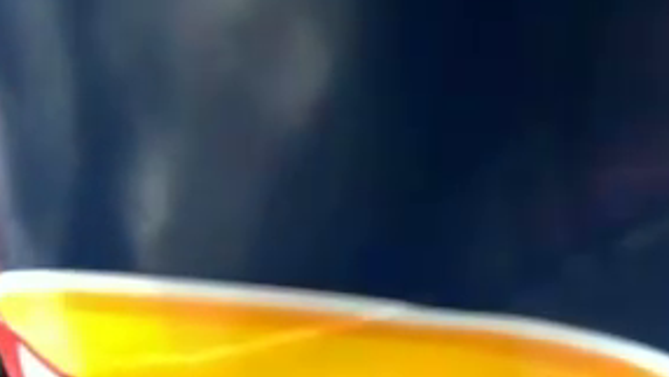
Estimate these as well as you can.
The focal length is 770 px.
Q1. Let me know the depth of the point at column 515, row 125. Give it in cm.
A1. Somewhere near 4.0 centimetres.

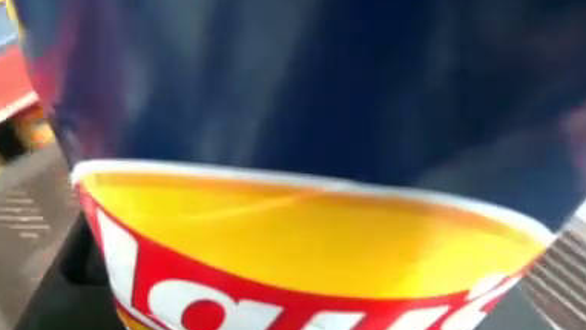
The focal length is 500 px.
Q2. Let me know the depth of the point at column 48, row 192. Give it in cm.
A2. Somewhere near 37.1 centimetres.

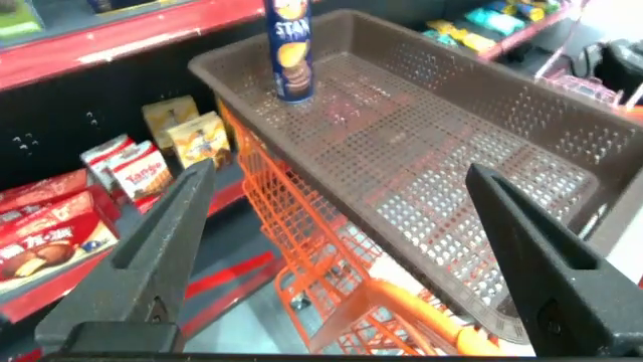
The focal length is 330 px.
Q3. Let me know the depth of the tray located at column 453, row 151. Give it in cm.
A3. Somewhere near 46.3 centimetres.

